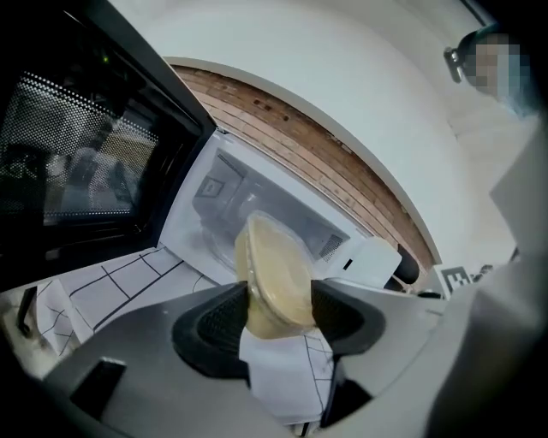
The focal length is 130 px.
Prompt: How do the spot at pixel [166, 242] and the spot at pixel [379, 222] compare, which is closer to the camera?
Response: the spot at pixel [166, 242]

Prompt: How do the spot at pixel [252, 201] and the spot at pixel [220, 269] compare, which is closer to the camera?
Response: the spot at pixel [220, 269]

Prompt: How do the spot at pixel [345, 239] and the spot at pixel [322, 127] compare, which is closer to the camera?
Response: the spot at pixel [345, 239]

Prompt: Tell me if the spot at pixel [217, 121] is nearer to the camera than 35 centimetres.
Response: no

Prompt: Estimate the real-world distance between the spot at pixel [252, 201] and the spot at pixel [220, 269]. I need it in centimetres. No need to be exact. Spell it out.
Response: thirty centimetres

